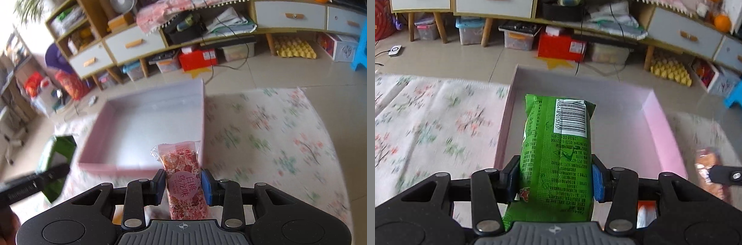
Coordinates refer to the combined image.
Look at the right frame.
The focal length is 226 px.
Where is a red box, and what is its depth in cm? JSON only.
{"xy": [562, 48], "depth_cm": 103.4}
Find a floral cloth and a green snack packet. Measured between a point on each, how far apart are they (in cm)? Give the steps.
Floral cloth: pixel (405, 132), depth ≈ 30.9 cm
Green snack packet: pixel (558, 144), depth ≈ 13.0 cm
Offset across the image ≈ 24.7 cm
Depth offset = 30.9 − 13.0 = 17.9 cm
Distance = √(offset across the image² + depth offset²) = √(24.7² + 17.9²) = 30.5 cm
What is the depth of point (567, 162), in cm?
12.3
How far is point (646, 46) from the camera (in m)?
1.07
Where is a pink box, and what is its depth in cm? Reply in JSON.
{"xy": [660, 132], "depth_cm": 33.1}
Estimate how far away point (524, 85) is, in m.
0.39
